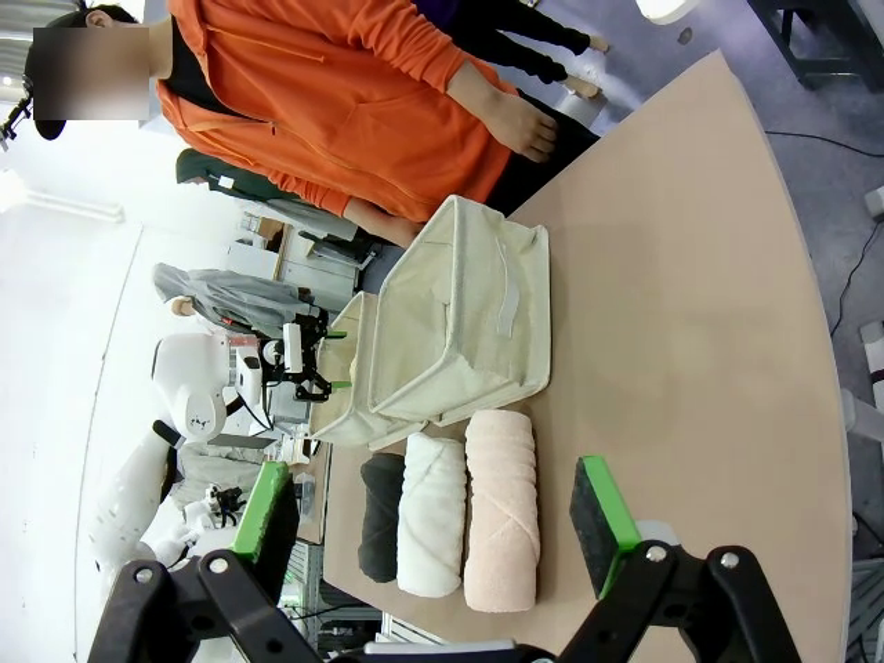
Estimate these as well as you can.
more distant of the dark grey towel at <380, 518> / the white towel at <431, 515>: dark grey towel
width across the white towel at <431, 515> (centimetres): 8.7
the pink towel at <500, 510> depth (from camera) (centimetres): 49.1
